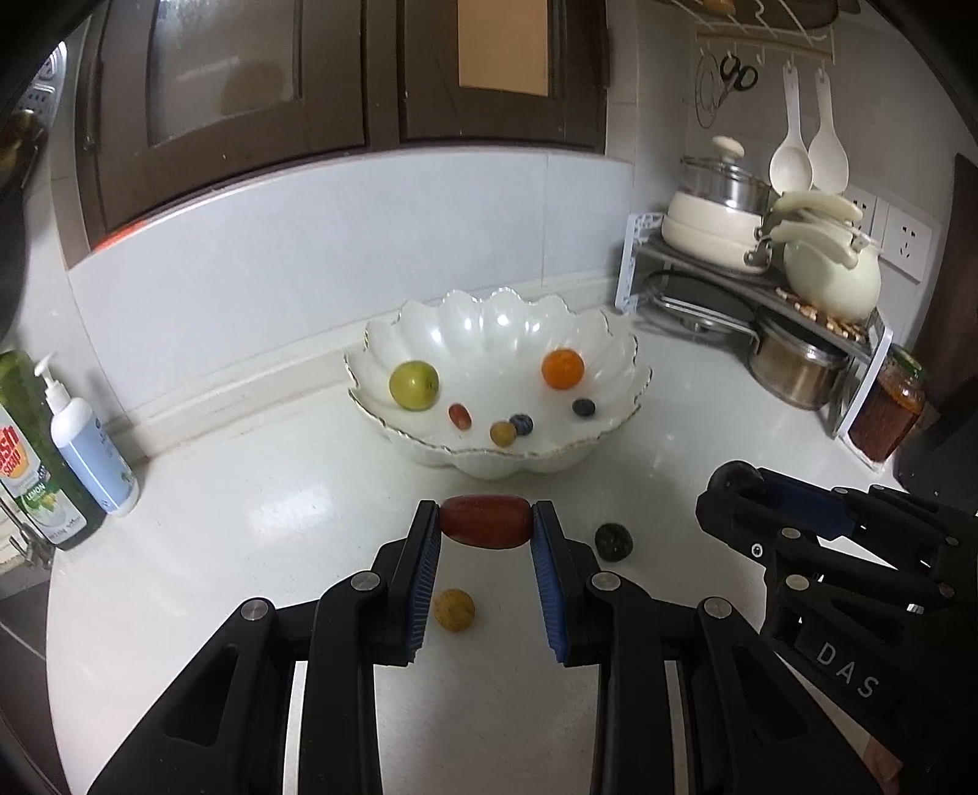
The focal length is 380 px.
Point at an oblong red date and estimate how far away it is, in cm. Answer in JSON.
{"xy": [485, 520], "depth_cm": 11.4}
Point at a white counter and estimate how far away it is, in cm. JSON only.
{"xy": [244, 520], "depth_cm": 27.1}
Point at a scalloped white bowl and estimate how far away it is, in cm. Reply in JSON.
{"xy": [489, 331], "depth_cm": 45.1}
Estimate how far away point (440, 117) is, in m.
0.364
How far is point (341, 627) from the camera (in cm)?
6.2
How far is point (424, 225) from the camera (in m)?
0.387
